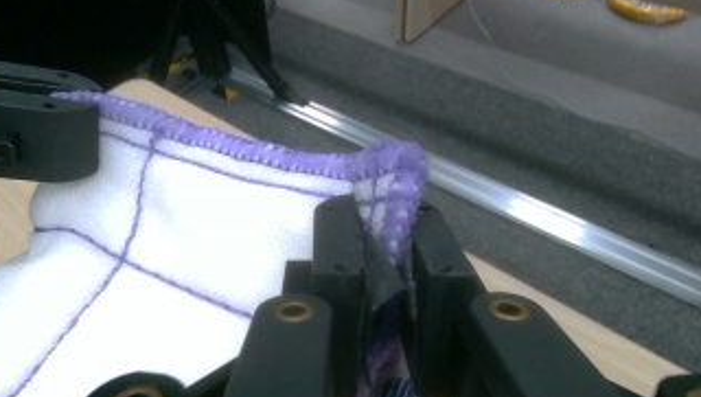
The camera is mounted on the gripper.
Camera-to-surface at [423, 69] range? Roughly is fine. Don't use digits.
One hundred fifty-six centimetres
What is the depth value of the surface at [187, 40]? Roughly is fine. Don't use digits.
One hundred fifty-five centimetres
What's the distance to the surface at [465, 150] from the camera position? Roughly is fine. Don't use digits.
One hundred thirty-two centimetres
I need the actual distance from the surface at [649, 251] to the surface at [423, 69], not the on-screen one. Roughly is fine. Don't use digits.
Eighty-three centimetres
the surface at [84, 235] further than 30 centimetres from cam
No
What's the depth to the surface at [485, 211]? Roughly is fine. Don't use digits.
One hundred nineteen centimetres
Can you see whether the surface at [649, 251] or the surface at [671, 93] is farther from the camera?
The surface at [671, 93]
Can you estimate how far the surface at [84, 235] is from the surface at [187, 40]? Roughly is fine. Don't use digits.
One hundred fifty-nine centimetres
